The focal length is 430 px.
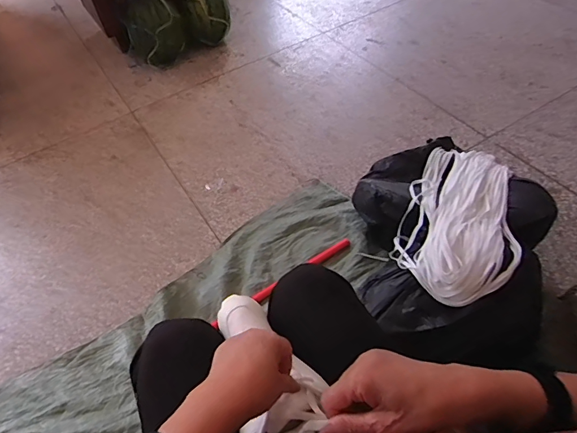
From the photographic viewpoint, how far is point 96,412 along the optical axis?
978mm

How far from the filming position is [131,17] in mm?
1781

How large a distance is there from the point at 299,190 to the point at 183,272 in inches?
17.73

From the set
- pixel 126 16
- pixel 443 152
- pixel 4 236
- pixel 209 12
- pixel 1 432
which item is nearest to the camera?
pixel 1 432

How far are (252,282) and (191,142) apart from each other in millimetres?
666

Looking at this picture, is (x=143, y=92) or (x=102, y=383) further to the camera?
(x=143, y=92)

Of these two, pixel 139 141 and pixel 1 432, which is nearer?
pixel 1 432

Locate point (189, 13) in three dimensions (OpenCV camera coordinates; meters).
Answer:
(-0.446, -0.914, 1.934)

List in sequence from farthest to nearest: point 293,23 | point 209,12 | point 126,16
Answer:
point 293,23
point 209,12
point 126,16

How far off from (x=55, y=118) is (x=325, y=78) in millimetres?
1135

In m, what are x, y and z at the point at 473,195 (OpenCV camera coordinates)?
(0.451, -0.051, 1.041)

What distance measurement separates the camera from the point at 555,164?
1.383m

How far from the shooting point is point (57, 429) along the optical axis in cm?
95.9

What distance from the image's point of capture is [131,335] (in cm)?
109.3

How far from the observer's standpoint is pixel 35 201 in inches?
57.77

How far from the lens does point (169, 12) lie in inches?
74.56

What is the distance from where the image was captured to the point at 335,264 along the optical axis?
1.213 m

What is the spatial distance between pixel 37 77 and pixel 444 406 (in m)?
2.269

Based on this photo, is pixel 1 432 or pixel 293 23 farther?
pixel 293 23

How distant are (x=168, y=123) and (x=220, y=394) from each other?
1.448 m

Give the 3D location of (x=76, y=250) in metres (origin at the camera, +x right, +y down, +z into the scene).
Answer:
(-0.643, 0.104, 1.297)

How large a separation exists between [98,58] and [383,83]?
1.385 meters

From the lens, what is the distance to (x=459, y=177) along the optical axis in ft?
3.663
